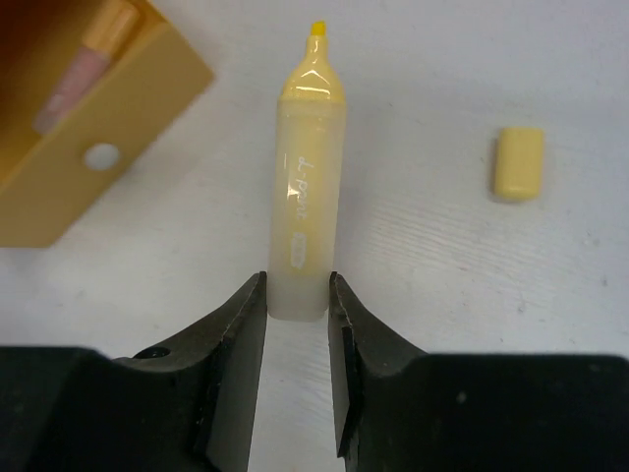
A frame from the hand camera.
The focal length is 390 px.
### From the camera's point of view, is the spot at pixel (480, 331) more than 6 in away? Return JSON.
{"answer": true}

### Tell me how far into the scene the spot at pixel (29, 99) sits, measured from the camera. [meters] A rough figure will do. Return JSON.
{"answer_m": 0.30}

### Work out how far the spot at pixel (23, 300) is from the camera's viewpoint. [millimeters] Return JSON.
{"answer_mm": 290}

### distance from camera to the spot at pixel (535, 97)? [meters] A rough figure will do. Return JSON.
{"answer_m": 0.23}

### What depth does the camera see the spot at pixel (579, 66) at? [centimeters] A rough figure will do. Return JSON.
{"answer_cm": 23}

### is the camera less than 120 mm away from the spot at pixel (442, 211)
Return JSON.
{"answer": false}

